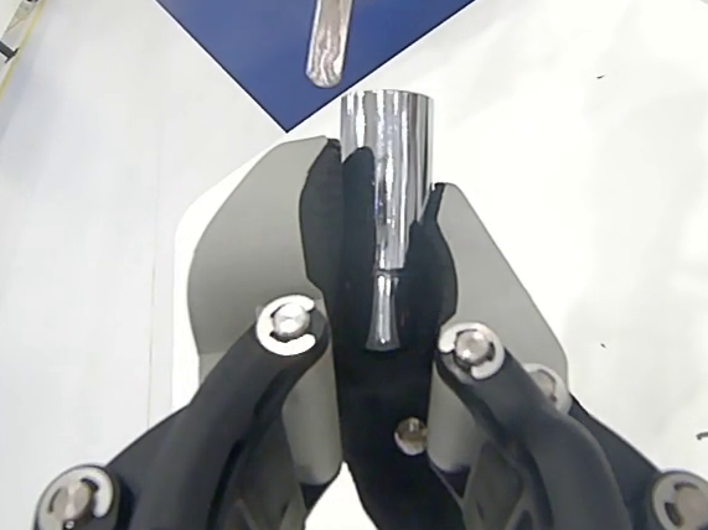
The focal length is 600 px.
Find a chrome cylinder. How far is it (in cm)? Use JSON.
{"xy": [389, 121], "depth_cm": 11.1}
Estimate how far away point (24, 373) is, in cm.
193.5
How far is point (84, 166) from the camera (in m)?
2.690
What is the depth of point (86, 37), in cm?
395.7
